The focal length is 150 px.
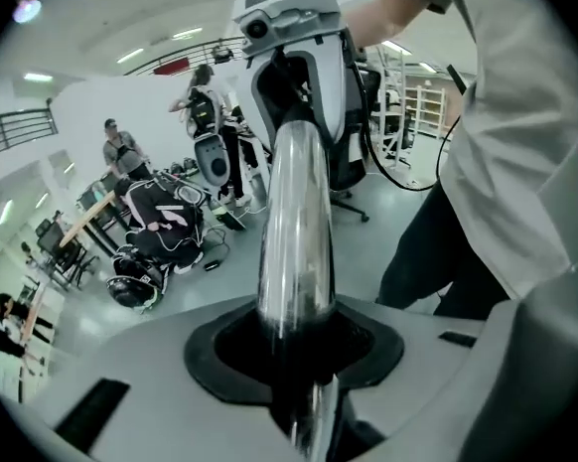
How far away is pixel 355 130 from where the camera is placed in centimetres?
67.1

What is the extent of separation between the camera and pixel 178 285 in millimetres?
1035

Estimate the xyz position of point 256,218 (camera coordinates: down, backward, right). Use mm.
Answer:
(-127, -1470, -321)

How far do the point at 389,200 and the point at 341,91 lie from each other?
62.90 inches

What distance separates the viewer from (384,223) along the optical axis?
1.136 metres

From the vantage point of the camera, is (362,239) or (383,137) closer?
(362,239)

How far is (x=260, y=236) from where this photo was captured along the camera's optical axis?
1.275 metres

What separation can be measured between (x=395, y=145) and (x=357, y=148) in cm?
218.0

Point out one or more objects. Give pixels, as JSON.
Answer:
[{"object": "chrome wand", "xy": [294, 236]}]

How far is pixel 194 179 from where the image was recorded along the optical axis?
112.32 inches

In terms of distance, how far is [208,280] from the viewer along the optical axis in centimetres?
103.7

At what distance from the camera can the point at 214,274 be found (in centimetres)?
107.2

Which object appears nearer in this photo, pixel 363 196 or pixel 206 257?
pixel 206 257

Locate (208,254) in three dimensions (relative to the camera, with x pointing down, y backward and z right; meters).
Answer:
(0.216, -1.228, -0.709)

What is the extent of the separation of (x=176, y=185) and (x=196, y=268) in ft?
2.279

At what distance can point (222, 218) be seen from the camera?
1295mm

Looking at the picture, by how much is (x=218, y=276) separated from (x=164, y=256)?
0.483m

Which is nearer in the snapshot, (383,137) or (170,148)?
(383,137)
